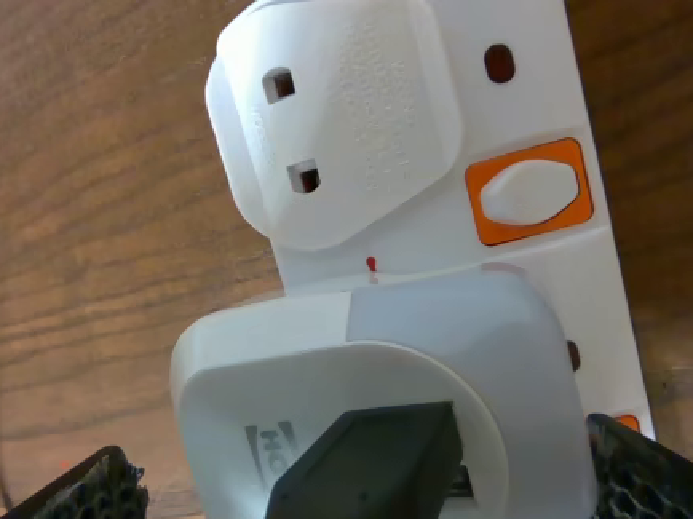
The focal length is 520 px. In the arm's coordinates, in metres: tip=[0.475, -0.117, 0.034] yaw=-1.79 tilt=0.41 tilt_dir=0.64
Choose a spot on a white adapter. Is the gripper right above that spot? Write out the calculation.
White adapter: at (398, 114)
Going straight down, the gripper lands at: (390, 390)
Offset right in the image ≈ 0.007 m
Offset up in the image ≈ 0.065 m
Image right, in the arm's axes = (cos(yaw), sin(yaw)) = (cos(-1.79), sin(-1.79)) = (-0.217, -0.976)
Image up, in the arm's axes = (-sin(yaw), cos(yaw)) = (0.976, -0.217)
Move = offset right * image right + offset up * image up = 0.007 * (-0.217, -0.976) + 0.065 * (0.976, -0.217) = (0.062, -0.021) m
Goal = tip + move = (0.475, -0.117) + (0.062, -0.021) = (0.537, -0.138) m
Length of the move = sqrt(0.062^2 + (-0.021)^2) = 0.065 m
Lined up (within 0.02 m)? 0.065 >= 0.02, so no
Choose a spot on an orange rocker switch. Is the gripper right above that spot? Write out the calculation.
Orange rocker switch: at (529, 194)
Going straight down, the gripper lands at: (390, 390)
Offset right in the image ≈ 0.031 m
Offset up in the image ≈ 0.051 m
Image right, in the arm's axes = (cos(yaw), sin(yaw)) = (cos(-1.79), sin(-1.79)) = (-0.217, -0.976)
Image up, in the arm's axes = (-sin(yaw), cos(yaw)) = (0.976, -0.217)
Move = offset right * image right + offset up * image up = 0.031 * (-0.217, -0.976) + 0.051 * (0.976, -0.217) = (0.043, -0.041) m
Goal = tip + move = (0.475, -0.117) + (0.043, -0.041) = (0.518, -0.158) m
Length of the move = sqrt(0.043^2 + (-0.041)^2) = 0.059 m
Lined up (within 0.02 m)? 0.059 >= 0.02, so no
